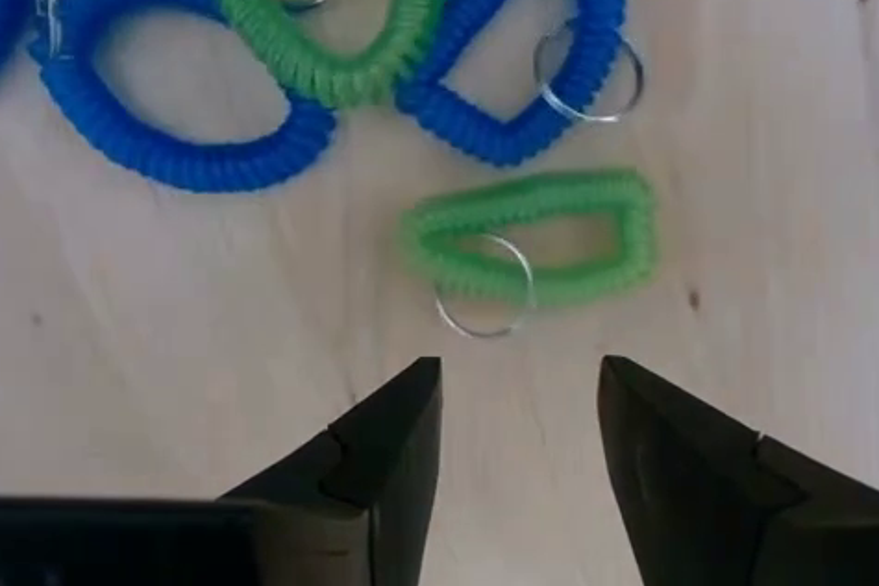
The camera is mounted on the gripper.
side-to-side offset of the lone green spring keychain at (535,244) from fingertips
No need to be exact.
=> Roughly 9 mm right.
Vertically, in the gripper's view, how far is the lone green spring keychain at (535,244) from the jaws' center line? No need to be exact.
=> Should be 16 mm up.
